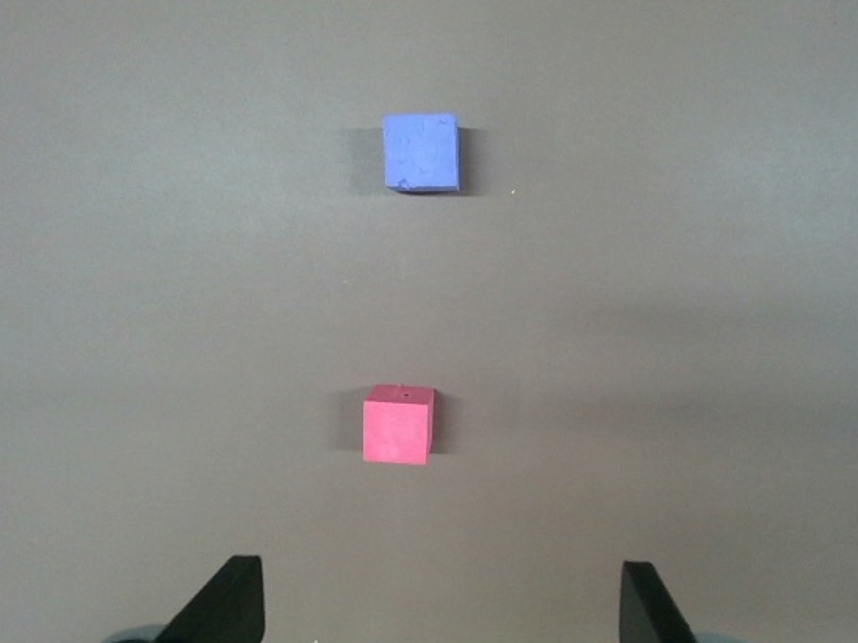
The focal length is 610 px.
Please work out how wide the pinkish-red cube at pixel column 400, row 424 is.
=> 67 mm.
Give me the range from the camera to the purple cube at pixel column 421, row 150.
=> 513 mm.
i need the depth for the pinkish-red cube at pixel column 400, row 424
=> 565 mm.
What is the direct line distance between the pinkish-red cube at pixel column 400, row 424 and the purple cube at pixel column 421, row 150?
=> 244 mm.
